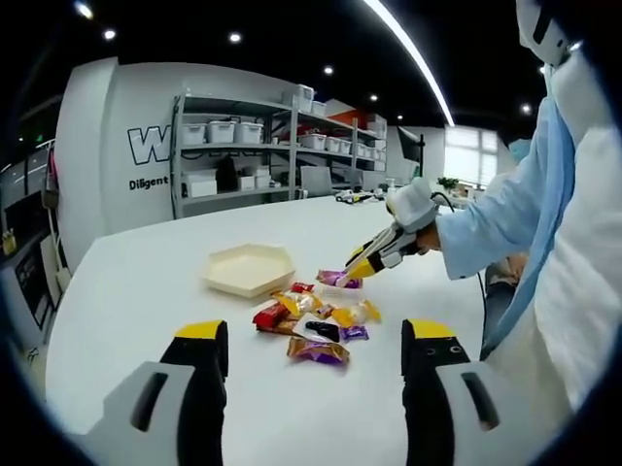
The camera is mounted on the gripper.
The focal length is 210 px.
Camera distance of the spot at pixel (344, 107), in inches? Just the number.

164.3

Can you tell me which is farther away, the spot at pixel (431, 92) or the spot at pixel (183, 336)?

spot at pixel (431, 92)

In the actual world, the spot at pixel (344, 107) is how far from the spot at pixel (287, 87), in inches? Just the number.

69.8

